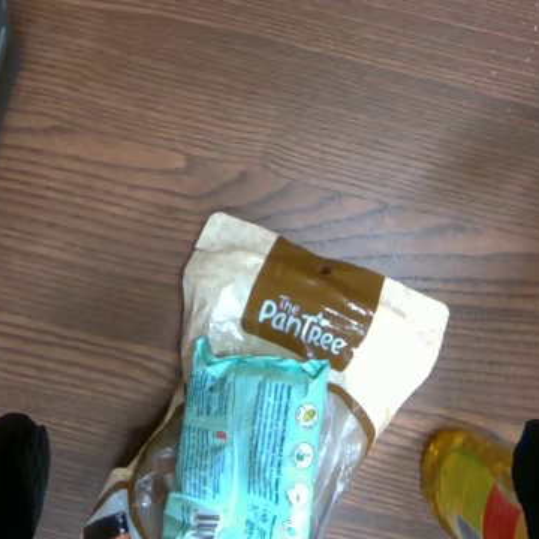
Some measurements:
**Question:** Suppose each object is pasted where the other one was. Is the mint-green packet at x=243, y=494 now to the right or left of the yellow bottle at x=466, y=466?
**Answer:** right

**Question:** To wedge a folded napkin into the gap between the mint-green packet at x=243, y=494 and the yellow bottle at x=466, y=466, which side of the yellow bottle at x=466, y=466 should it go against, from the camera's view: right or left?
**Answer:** left

